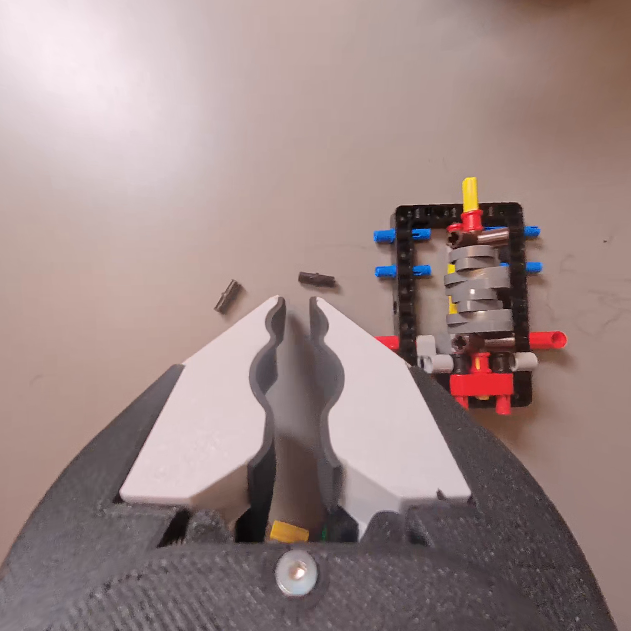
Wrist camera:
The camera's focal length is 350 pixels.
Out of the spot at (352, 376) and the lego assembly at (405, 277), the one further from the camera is the lego assembly at (405, 277).
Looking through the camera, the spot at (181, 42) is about 16.3 cm away.
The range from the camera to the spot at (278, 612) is 4.4 cm.
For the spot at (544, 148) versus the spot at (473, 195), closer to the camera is the spot at (473, 195).
